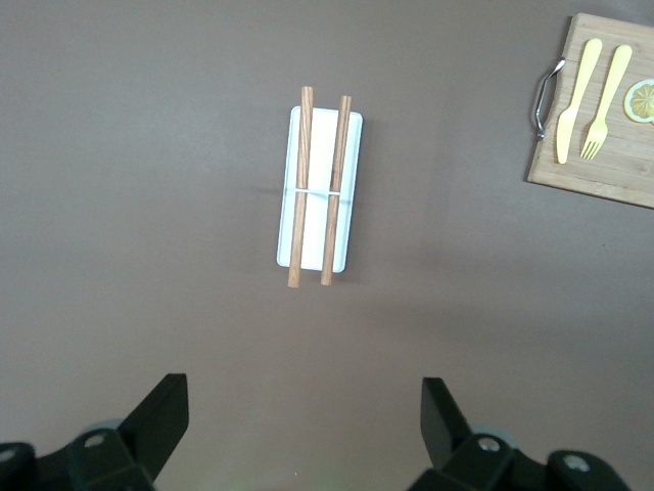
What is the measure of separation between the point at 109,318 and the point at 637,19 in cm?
91.5

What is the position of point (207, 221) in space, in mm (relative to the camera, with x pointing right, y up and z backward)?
(-191, 44, -617)

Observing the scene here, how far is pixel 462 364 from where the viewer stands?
643 millimetres

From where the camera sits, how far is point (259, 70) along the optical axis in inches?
22.98

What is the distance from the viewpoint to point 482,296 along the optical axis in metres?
0.627

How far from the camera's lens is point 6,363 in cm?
65.5

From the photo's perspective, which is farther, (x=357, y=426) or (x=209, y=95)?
(x=357, y=426)

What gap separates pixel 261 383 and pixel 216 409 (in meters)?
0.091

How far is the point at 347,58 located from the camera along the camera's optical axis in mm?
579

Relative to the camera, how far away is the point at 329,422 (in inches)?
26.06

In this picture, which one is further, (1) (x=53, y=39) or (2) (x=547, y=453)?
(2) (x=547, y=453)

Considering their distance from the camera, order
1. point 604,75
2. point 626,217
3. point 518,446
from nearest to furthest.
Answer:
point 604,75 → point 626,217 → point 518,446

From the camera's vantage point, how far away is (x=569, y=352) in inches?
25.09

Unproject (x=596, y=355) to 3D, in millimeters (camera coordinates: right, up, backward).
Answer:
(432, -171, -637)

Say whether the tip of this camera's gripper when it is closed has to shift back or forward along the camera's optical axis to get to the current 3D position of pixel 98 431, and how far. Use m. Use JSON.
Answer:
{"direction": "back", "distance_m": 0.044}

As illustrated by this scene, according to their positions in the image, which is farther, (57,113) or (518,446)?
(518,446)

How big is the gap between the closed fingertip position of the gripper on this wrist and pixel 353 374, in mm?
508

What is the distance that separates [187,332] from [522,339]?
0.543 meters

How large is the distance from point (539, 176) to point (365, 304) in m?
0.325

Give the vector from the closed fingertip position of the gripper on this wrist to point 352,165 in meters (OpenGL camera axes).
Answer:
(0.043, 0.188, -0.426)

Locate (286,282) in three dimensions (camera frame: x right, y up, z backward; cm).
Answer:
(-6.9, -5.2, -62.9)

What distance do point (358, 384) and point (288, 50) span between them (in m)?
0.529

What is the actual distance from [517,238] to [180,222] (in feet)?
1.726

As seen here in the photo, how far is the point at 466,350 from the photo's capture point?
2.099 feet

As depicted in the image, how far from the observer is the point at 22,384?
66.0 centimetres

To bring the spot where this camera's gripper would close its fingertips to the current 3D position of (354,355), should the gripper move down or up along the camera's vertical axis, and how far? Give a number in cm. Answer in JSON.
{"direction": "down", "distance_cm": 10.9}

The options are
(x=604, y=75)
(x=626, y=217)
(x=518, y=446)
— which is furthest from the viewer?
(x=518, y=446)
